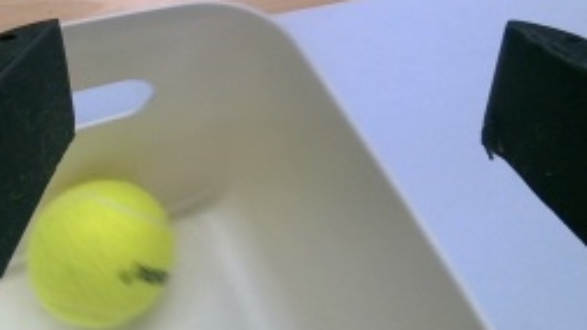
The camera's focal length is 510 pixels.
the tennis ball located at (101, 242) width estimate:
0.063 m
